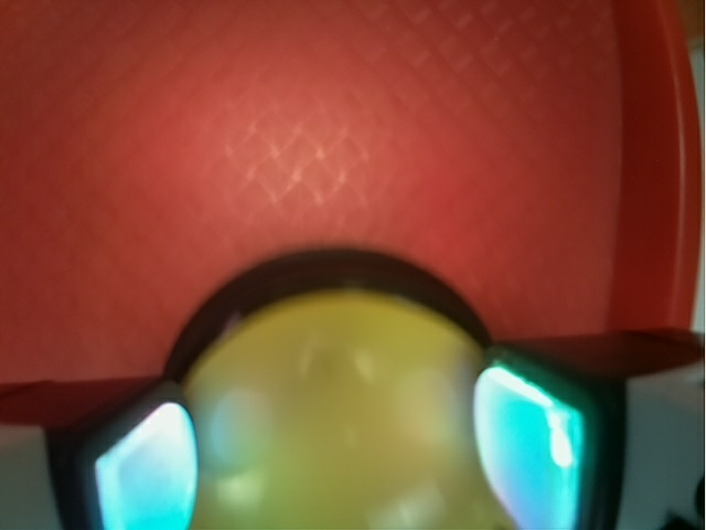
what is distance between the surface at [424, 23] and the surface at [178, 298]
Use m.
0.092 meters
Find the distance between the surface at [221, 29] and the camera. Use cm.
8.4 centimeters
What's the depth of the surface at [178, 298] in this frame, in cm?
8.8 centimeters
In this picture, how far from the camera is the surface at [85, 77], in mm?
80 millimeters
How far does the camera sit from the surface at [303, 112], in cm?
8.9 centimeters
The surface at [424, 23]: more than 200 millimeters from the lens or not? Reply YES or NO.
NO
